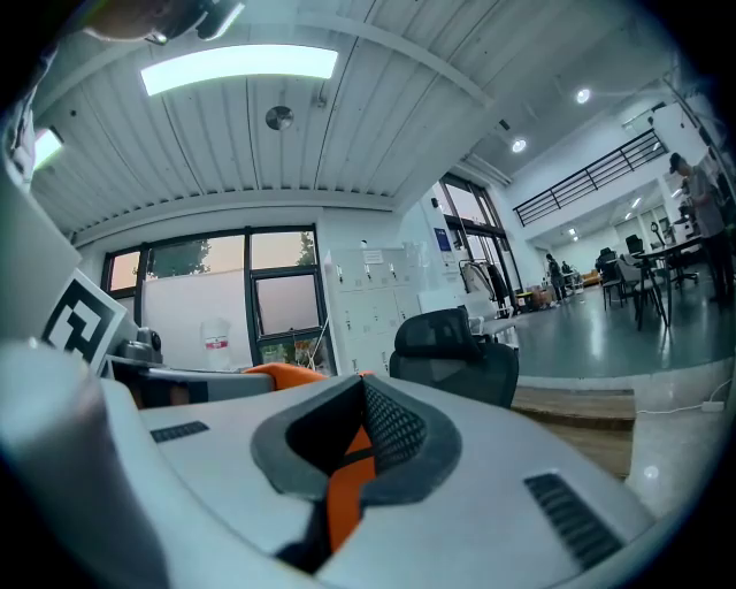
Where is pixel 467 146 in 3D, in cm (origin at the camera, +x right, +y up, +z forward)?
(102.8, 147.0, 132.5)

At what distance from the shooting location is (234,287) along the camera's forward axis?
1.850 m

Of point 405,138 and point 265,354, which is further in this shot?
point 265,354

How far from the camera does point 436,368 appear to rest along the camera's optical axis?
569mm

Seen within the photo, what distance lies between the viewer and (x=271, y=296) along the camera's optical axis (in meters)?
2.037

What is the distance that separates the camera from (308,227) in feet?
7.780

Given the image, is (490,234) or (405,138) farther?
(490,234)

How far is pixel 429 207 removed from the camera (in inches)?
117.00

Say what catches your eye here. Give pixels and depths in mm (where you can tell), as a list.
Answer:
- chair [454,346]: 507 mm
- orange strap [343,496]

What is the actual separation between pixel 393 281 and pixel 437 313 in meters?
1.219

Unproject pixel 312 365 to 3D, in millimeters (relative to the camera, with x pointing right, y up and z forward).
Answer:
(-681, -934, 2038)

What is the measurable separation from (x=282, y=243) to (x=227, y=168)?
1.147 metres

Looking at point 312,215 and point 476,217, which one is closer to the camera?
point 312,215

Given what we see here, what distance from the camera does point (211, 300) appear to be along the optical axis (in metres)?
1.716

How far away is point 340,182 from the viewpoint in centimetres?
206.0

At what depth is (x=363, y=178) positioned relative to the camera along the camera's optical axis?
2.077 m

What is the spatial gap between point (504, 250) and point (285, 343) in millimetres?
5631

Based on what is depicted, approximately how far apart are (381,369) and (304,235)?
2.003m
